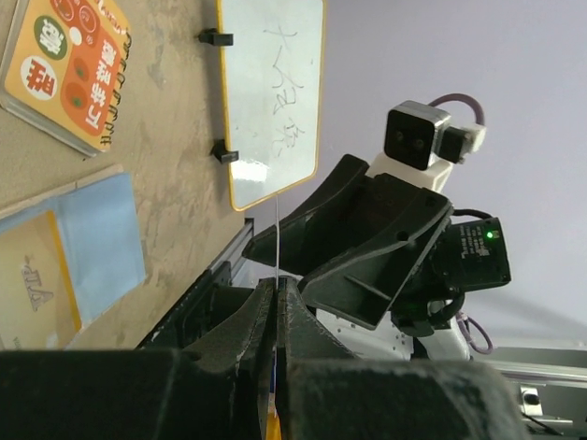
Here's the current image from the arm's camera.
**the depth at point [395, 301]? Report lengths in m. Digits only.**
0.358

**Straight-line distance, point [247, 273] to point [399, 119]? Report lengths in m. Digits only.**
0.539

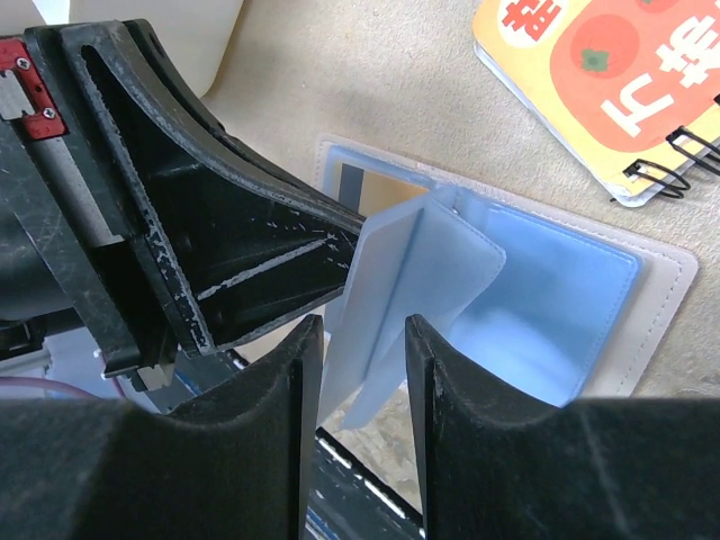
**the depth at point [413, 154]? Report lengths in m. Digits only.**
0.182

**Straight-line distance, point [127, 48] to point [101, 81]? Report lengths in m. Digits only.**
0.011

